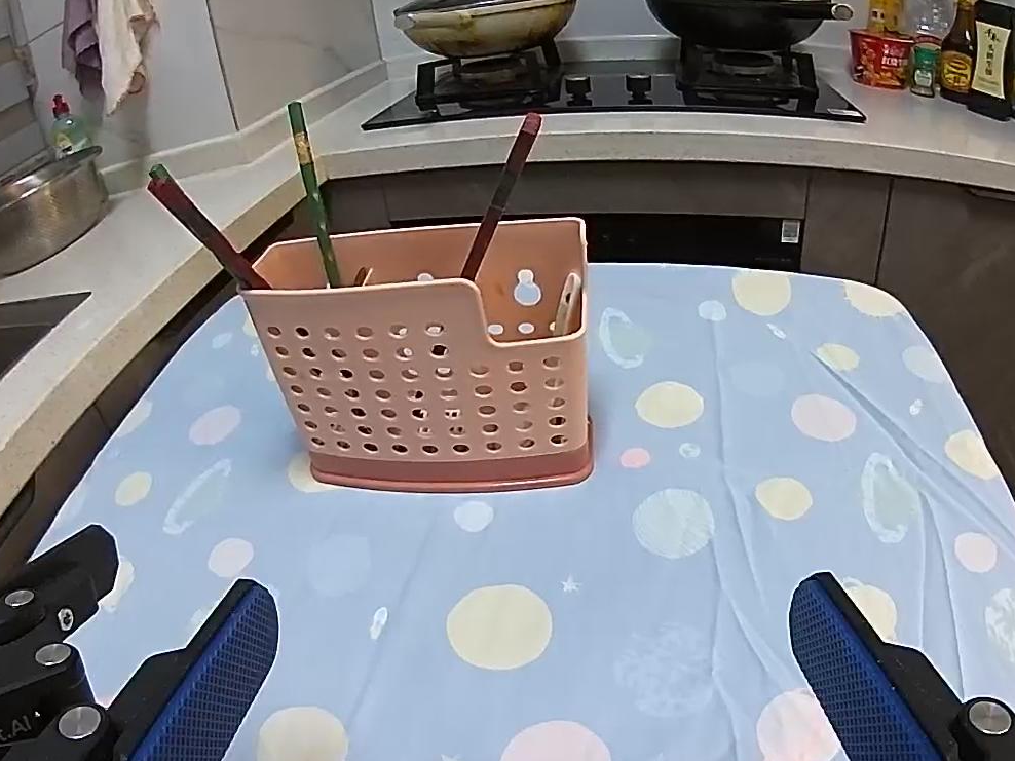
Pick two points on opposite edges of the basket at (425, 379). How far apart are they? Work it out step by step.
Real size ~ 15.5 cm
Opposite edges: (411, 229), (429, 491)
Apparent size = sqrt((429 - 411)**2 + (491 - 229)**2) = 263 px
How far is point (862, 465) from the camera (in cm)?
36.2
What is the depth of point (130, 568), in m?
0.344
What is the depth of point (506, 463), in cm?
37.2
